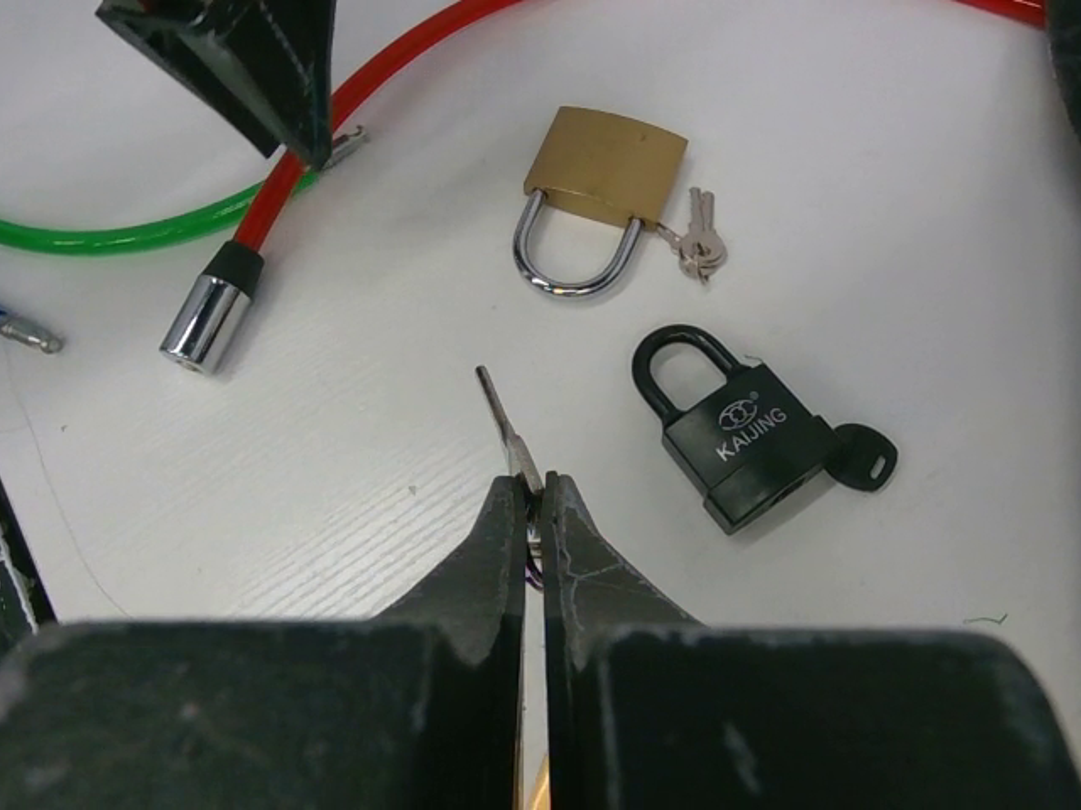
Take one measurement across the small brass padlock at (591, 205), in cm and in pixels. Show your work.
True size ≈ 6.1 cm
Endpoints: (526, 179), (643, 226)
Size in the image = √((643 - 526)² + (226 - 179)²) = 126 px
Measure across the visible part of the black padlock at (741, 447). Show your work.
True size ≈ 6.0 cm
Endpoints: (706, 509), (781, 381)
Size in the image = √((781 - 706)² + (509 - 381)²) = 148 px
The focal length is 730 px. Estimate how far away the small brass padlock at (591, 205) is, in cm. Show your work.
Depth = focal length · true size / size in the image = 730 · 6.1 / 126 = 35.3 cm
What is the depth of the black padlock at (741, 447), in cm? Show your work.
Depth = focal length · true size / size in the image = 730 · 6.0 / 148 = 29.6 cm
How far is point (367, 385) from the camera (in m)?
0.329
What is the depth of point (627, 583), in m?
0.091
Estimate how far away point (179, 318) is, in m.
0.328
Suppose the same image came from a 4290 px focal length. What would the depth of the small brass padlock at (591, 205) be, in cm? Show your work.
Depth = focal length · true size / size in the image = 4290 · 6.1 / 126 = 207.7 cm
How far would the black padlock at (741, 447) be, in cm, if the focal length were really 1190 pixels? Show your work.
Depth = focal length · true size / size in the image = 1190 · 6.0 / 148 = 48.2 cm
